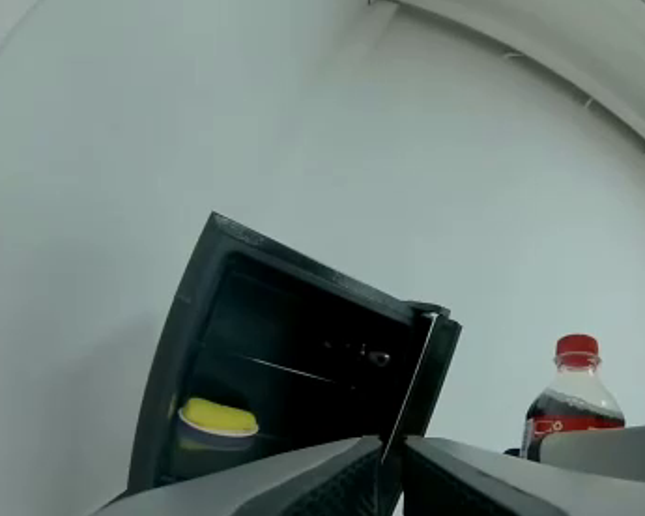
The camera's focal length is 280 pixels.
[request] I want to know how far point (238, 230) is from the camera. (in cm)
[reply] 36.7 cm
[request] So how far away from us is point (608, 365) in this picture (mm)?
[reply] 877 mm
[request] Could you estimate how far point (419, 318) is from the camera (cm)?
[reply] 44.7 cm
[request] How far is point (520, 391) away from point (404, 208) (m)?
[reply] 0.943 m
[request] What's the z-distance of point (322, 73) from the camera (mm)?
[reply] 1293 mm
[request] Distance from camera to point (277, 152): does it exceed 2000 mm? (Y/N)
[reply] N
